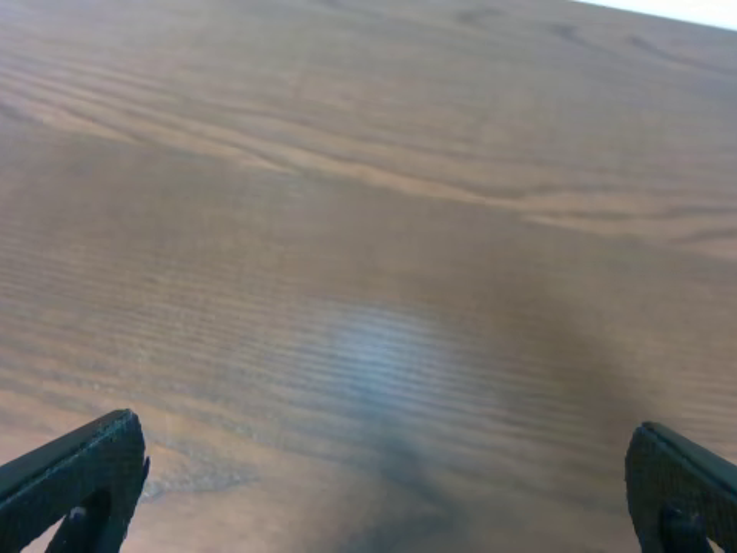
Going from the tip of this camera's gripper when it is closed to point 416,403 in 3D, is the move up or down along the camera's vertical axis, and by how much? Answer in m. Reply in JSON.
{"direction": "down", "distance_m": 0.023}

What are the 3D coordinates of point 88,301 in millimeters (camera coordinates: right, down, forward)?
(-135, 12, 243)

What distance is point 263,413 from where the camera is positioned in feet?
0.708

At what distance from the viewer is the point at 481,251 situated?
0.925ft

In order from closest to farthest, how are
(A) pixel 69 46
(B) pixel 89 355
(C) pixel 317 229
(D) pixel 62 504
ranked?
(D) pixel 62 504 → (B) pixel 89 355 → (C) pixel 317 229 → (A) pixel 69 46

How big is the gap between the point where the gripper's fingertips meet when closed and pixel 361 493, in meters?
0.116

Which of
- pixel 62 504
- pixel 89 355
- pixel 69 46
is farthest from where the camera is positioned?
pixel 69 46

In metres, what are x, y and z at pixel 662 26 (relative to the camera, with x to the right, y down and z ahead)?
(0.293, -0.249, 0.483)

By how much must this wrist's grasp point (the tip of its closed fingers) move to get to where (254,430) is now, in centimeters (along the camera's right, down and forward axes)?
(-5.0, 3.0, 11.6)

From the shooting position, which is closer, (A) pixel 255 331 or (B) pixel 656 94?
(A) pixel 255 331

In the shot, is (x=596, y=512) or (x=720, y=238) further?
(x=720, y=238)

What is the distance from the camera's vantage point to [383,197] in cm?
30.3

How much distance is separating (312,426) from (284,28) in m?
0.342

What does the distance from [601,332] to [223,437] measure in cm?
19.1

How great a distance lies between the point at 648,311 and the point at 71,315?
294 millimetres

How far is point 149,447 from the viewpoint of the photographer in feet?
0.668

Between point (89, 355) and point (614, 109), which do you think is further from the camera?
point (614, 109)

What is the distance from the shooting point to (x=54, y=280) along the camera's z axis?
24.9cm

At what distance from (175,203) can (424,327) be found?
0.158 m

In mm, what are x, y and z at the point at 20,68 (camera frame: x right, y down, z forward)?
(-244, -146, 353)

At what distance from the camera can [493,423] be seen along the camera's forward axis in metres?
0.221

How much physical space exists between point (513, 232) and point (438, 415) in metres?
0.126

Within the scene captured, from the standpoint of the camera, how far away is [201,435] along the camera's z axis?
0.208m

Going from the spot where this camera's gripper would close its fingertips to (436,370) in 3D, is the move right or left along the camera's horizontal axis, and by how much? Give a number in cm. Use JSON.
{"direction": "right", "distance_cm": 3.0}

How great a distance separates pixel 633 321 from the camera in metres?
0.260

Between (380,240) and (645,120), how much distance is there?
0.822 ft

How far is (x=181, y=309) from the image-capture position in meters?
0.244
